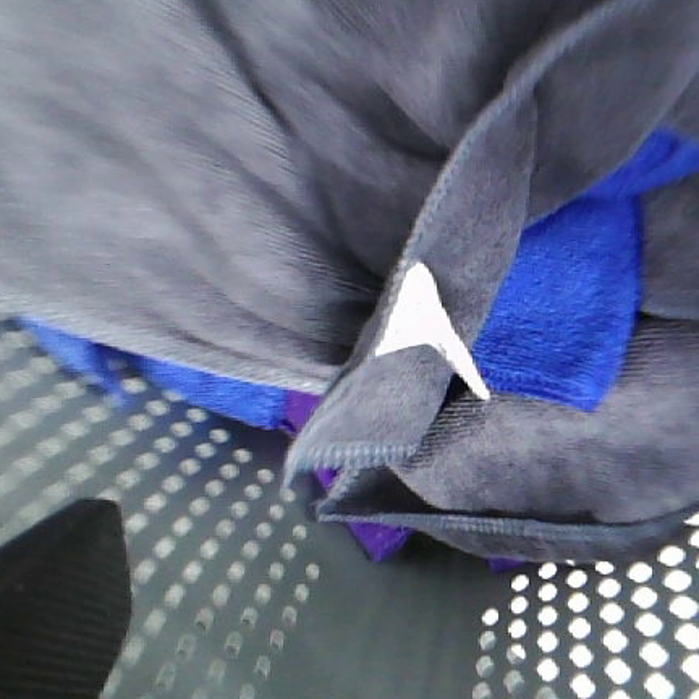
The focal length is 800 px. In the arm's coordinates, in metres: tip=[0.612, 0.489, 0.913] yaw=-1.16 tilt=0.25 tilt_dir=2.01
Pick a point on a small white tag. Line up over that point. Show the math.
Small white tag: pixel (423, 316)
Going straight down, the gripper lands at: (535, 328)
Offset right in the image ≈ -0.022 m
Offset up in the image ≈ 0.014 m
Image right, in the arm's axes = (cos(yaw), sin(yaw)) = (cos(-1.16), sin(-1.16)) = (0.399, -0.917)
Image up, in the arm's axes = (-sin(yaw), cos(yaw)) = (0.917, 0.399)
Move = offset right × image right + offset up × image up = -0.022 × (0.399, -0.917) + 0.014 × (0.917, 0.399) = (0.004, 0.026) m
Target = tip + move = (0.612, 0.489) + (0.004, 0.026) = (0.616, 0.515) m
Distance to move = √(0.004² + 0.026²) = 0.026 m
Lined up already (within 0.02 m)? 0.026 ≥ 0.02, so no
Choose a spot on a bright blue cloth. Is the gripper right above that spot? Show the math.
Bright blue cloth: pixel (568, 301)
Going straight down, the gripper lands at: (535, 328)
Offset right in the image ≈ 0.008 m
Offset up in the image ≈ 0.008 m
Image right, in the arm's axes = (cos(yaw), sin(yaw)) = (cos(-1.16), sin(-1.16)) = (0.399, -0.917)
Image up, in the arm's axes = (-sin(yaw), cos(yaw)) = (0.917, 0.399)
Move = offset right × image right + offset up × image up = 0.008 × (0.399, -0.917) + 0.008 × (0.917, 0.399) = (0.011, -0.004) m
Target = tip + move = (0.612, 0.489) + (0.011, -0.004) = (0.623, 0.485) m
Distance to move = √(0.011² + (-0.004)²) = 0.012 m
Lined up (within 0.02 m)? 0.012 < 0.02, so yes
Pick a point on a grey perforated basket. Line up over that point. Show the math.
Grey perforated basket: pixel (609, 641)
Going straight down, the gripper lands at: (535, 328)
Offset right in the image ≈ 0.027 m
Offset up in the image ≈ -0.077 m
Image right, in the arm's axes = (cos(yaw), sin(yaw)) = (cos(-1.16), sin(-1.16)) = (0.399, -0.917)
Image up, in the arm's axes = (-sin(yaw), cos(yaw)) = (0.917, 0.399)
Move = offset right × image right + offset up × image up = 0.027 × (0.399, -0.917) + (-0.077) × (0.917, 0.399) = (-0.060, -0.055) m
Target = tip + move = (0.612, 0.489) + (-0.060, -0.055) = (0.552, 0.434) m
Distance to move = √((-0.060)² + (-0.055)²) = 0.081 m
Lined up already (within 0.02 m)? 0.081 ≥ 0.02, so no
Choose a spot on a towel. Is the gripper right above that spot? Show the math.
Towel: pixel (222, 186)
Going straight down, the gripper lands at: (535, 328)
Offset right in the image ≈ -0.088 m
Offset up in the image ≈ 0.033 m
Image right, in the arm's axes = (cos(yaw), sin(yaw)) = (cos(-1.16), sin(-1.16)) = (0.399, -0.917)
Image up, in the arm's axes = (-sin(yaw), cos(yaw)) = (0.917, 0.399)
Move = offset right × image right + offset up × image up = -0.088 × (0.399, -0.917) + 0.033 × (0.917, 0.399) = (-0.005, 0.094) m
Target = tip + move = (0.612, 0.489) + (-0.005, 0.094) = (0.607, 0.583) m
Distance to move = √((-0.005)² + 0.094²) = 0.094 m
Lined up (within 0.02 m)? 0.094 ≥ 0.02, so no
